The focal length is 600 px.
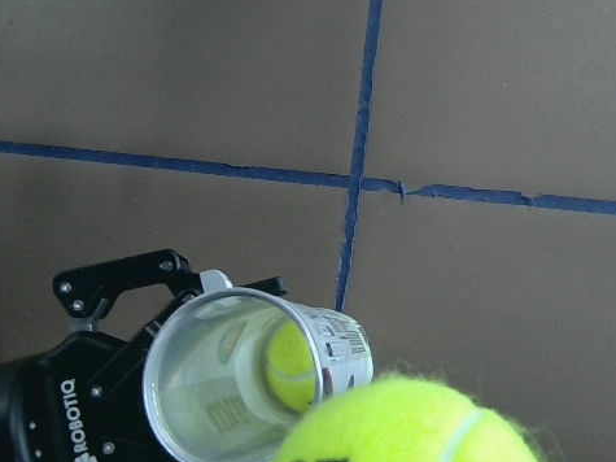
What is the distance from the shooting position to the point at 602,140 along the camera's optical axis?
0.427 m

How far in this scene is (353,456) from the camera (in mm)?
130

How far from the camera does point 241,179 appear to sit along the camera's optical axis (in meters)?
0.485

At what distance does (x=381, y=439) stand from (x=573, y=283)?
337mm

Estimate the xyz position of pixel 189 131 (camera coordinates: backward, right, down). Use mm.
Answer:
(-500, -96, -81)

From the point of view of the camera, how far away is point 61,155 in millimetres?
524

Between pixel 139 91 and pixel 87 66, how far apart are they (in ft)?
0.177

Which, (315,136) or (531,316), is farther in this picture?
(315,136)

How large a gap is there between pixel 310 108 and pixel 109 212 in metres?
0.186

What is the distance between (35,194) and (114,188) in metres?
0.072

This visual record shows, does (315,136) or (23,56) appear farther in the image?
(23,56)

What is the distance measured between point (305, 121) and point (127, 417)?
0.280 metres

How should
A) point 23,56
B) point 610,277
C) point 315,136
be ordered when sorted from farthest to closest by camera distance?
point 23,56 > point 315,136 > point 610,277

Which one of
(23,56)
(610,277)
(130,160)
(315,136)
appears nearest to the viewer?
(610,277)

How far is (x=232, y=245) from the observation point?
48.0 cm

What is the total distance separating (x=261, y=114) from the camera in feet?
1.603

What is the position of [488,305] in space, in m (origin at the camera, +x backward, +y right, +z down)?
(-0.430, 0.132, 0.055)

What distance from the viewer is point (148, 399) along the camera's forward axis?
252 mm

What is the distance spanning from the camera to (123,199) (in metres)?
0.506

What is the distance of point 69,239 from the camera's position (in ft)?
1.679

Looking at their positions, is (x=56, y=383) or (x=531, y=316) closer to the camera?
(x=56, y=383)

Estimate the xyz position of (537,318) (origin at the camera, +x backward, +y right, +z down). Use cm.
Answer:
(-42.1, 16.6, 6.3)
